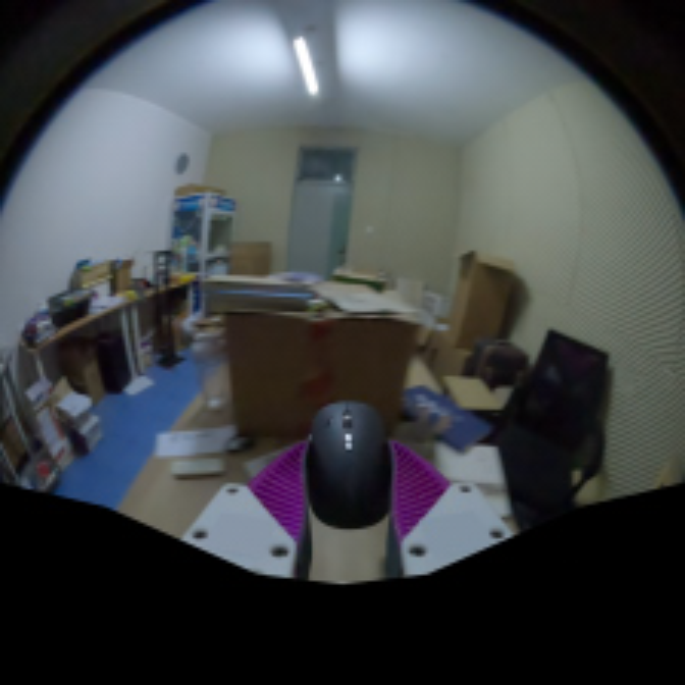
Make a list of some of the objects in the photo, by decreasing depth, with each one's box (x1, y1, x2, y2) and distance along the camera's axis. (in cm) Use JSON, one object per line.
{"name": "large cardboard box", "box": [229, 242, 272, 275], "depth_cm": 297.4}
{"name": "large cardboard box", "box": [425, 330, 471, 385], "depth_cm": 236.6}
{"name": "large cardboard box", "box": [450, 251, 514, 349], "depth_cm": 186.7}
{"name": "white paper sheet", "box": [125, 376, 153, 394], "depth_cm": 186.3}
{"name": "dark blue book", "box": [404, 385, 492, 453], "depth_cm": 68.8}
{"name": "white paper sheet", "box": [312, 284, 416, 315], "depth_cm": 60.6}
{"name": "clear plastic bottle", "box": [193, 327, 229, 410], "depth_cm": 60.4}
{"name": "white paper sheet", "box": [156, 425, 235, 459], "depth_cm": 54.3}
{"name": "large cardboard box", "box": [226, 312, 416, 440], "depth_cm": 54.1}
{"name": "white paper sheet", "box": [434, 440, 505, 489], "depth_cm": 53.7}
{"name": "white paper sheet", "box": [245, 450, 287, 477], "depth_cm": 50.1}
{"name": "wooden desk", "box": [119, 398, 388, 581], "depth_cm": 34.7}

